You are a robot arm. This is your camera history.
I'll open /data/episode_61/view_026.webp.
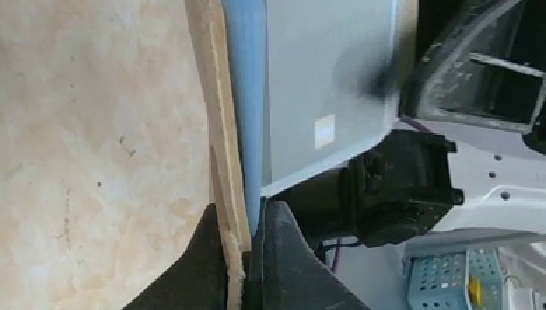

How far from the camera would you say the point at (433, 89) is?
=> I'd say 196 millimeters.
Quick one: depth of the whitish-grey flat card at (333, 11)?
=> That's 176 millimeters.
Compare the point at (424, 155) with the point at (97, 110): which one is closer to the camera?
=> I'd say the point at (97, 110).
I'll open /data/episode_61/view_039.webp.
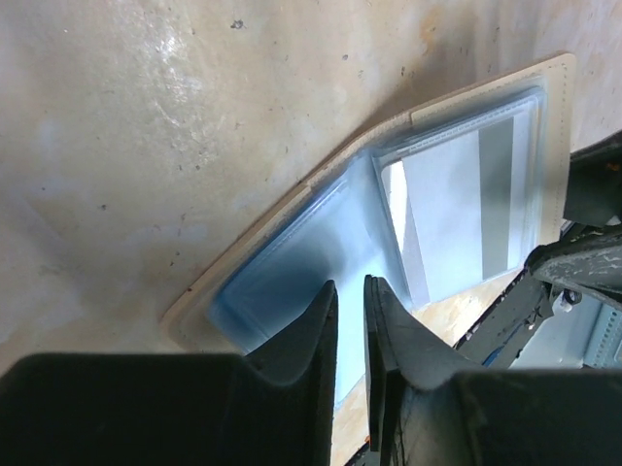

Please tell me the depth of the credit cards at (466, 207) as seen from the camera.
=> The camera is 161 millimeters from the credit cards at (466, 207).
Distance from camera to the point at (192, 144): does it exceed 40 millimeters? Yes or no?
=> Yes
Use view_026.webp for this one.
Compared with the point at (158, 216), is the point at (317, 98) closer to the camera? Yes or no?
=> Yes
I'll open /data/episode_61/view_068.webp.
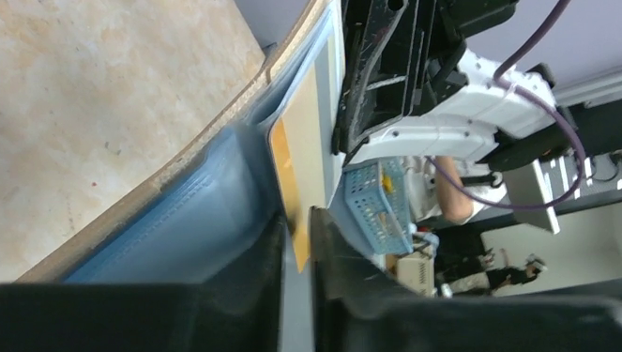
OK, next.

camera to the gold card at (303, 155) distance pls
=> Its depth is about 146 millimeters.
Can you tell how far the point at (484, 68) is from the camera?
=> Looks like 409 millimeters.
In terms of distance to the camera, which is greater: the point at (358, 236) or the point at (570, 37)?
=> The point at (358, 236) sits farther back.
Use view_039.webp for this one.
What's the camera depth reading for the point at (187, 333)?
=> It's 125 millimeters away.
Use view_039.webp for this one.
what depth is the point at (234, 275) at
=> Roughly 128 millimeters from the viewpoint.
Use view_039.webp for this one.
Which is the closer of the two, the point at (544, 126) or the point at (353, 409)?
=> The point at (544, 126) is the nearer one.
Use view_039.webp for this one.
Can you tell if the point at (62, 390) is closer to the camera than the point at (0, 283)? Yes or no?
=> Yes
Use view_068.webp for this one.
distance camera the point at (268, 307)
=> About 75 millimeters from the camera.
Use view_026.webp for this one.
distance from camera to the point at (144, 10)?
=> Roughly 437 millimeters from the viewpoint.
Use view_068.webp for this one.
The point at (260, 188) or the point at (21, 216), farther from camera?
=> Farther: the point at (21, 216)
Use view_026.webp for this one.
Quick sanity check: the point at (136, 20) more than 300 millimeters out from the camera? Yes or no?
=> Yes
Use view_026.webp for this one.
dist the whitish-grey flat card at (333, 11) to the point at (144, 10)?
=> About 291 millimeters.
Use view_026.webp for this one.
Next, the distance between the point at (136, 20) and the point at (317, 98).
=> Roughly 273 millimeters.
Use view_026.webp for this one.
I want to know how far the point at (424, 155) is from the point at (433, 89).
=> It's about 308 millimeters.
